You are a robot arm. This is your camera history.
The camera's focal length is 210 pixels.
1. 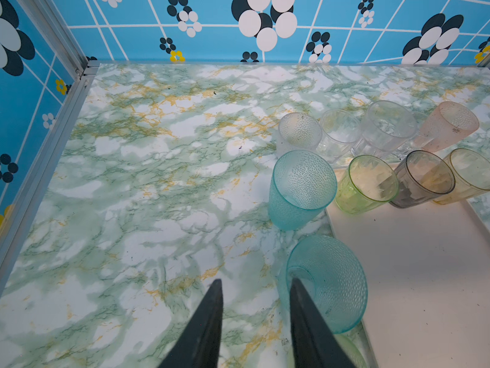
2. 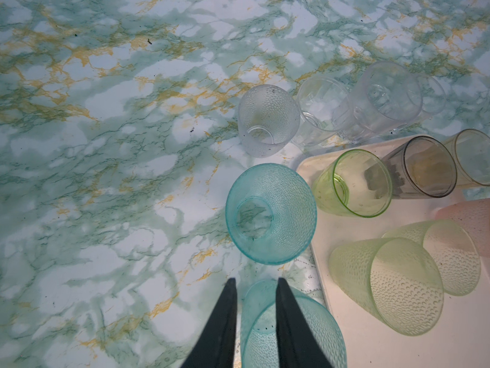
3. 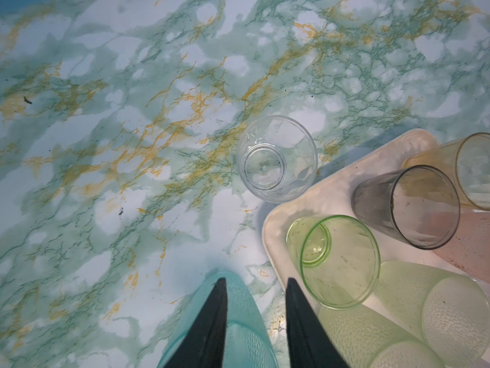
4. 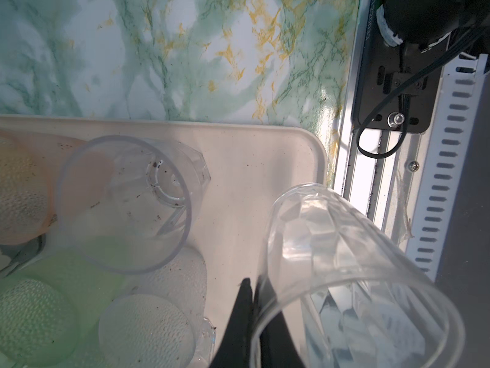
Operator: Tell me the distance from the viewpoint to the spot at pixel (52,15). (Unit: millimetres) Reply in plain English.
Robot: I'd say 193 mm.
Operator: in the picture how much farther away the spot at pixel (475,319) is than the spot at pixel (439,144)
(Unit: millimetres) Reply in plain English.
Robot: The spot at pixel (475,319) is 39 mm farther back.
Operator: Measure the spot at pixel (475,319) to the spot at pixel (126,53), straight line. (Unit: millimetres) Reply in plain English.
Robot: Just about 463 mm.
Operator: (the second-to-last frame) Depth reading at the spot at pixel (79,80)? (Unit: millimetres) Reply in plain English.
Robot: The camera is 243 mm from the spot at pixel (79,80).
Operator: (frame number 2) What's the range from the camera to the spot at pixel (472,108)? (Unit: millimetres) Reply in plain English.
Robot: Its depth is about 367 mm.
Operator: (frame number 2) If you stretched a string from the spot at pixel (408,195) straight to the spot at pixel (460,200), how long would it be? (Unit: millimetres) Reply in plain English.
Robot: I'd say 157 mm.
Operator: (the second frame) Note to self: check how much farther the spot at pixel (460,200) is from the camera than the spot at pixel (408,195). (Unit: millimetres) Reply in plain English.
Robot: The gap is 66 mm.
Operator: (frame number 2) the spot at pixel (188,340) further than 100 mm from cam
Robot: Yes.
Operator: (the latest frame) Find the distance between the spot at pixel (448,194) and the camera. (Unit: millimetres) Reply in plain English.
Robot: 204 mm or so.
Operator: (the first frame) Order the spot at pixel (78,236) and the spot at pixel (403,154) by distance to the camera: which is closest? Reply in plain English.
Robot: That's the spot at pixel (78,236).
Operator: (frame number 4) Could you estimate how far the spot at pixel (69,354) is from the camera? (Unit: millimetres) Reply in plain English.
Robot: 173 mm, roughly.
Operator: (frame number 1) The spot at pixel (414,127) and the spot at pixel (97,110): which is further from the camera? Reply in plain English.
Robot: The spot at pixel (97,110) is more distant.
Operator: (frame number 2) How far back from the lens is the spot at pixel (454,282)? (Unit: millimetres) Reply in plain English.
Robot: It's 219 mm away.
